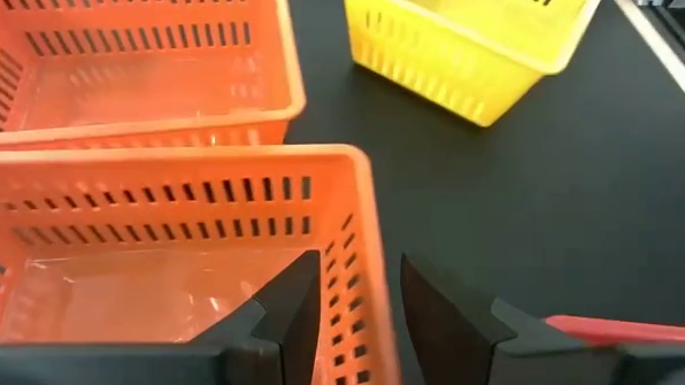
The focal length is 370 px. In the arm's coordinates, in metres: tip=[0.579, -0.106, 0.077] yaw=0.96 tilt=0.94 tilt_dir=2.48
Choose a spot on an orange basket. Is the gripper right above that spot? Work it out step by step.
Orange basket: at (154, 249)
Spot straight below the gripper: (362, 266)
Gap right in the picture ≈ -0.082 m
Gap up in the picture ≈ 0.027 m
Picture right, in the arm's axes = (cos(yaw), sin(yaw)) = (cos(0.96), sin(0.96)) = (0.574, 0.819)
Picture up, in the arm's axes = (-sin(yaw), cos(yaw)) = (-0.819, 0.574)
Move = gap right × picture right + gap up × picture up = -0.082 × (0.574, 0.819) + 0.027 × (-0.819, 0.574) = (-0.069, -0.052) m
New position = tip + move = (0.579, -0.106) + (-0.069, -0.052) = (0.510, -0.158) m
Distance to move = √((-0.069)² + (-0.052)²) = 0.086 m
Lined up (within 0.02 m)? 0.086 ≥ 0.02, so no
